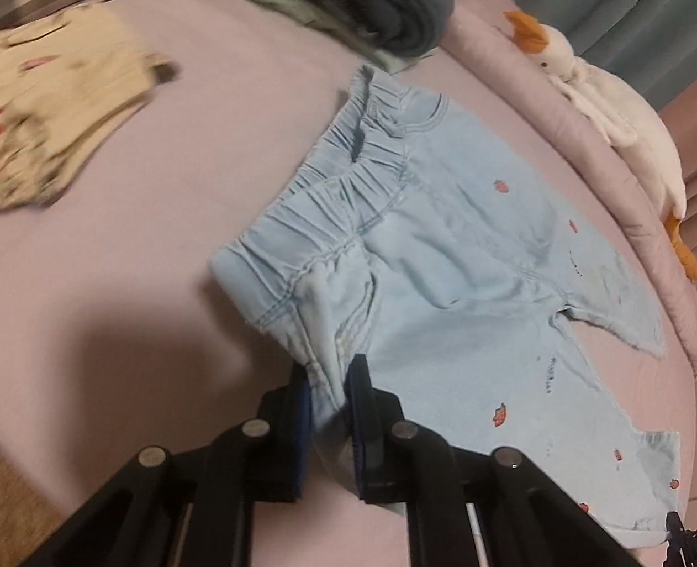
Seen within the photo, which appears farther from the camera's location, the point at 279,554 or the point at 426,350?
the point at 426,350

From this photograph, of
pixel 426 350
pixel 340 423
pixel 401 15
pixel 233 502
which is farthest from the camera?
pixel 401 15

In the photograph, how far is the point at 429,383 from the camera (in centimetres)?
17.0

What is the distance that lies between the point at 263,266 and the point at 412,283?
9.7 cm

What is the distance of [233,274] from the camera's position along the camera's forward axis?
12.8 centimetres

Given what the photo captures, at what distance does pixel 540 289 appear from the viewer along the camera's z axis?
0.837 feet

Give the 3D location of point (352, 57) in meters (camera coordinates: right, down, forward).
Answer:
(0.007, -0.244, 0.309)

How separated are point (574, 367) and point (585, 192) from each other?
1.319 ft

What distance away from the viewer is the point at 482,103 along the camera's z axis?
412 millimetres

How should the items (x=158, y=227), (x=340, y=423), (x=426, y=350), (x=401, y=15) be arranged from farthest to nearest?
(x=401, y=15) → (x=426, y=350) → (x=158, y=227) → (x=340, y=423)

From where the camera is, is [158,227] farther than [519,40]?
No

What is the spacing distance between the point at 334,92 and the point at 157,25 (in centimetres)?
18.9

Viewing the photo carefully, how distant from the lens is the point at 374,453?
7.2cm

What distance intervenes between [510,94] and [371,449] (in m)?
0.580

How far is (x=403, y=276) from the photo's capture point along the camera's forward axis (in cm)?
19.5

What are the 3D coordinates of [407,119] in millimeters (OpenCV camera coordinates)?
(49, -133, 251)

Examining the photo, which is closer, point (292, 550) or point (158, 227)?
point (292, 550)

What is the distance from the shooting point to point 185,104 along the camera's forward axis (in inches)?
7.50

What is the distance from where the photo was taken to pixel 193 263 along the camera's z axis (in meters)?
0.156

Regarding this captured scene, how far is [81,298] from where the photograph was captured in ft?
0.404

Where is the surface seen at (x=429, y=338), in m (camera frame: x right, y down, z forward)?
(0.045, 0.030, 0.183)

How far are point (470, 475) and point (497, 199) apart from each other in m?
0.254

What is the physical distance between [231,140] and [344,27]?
0.722ft
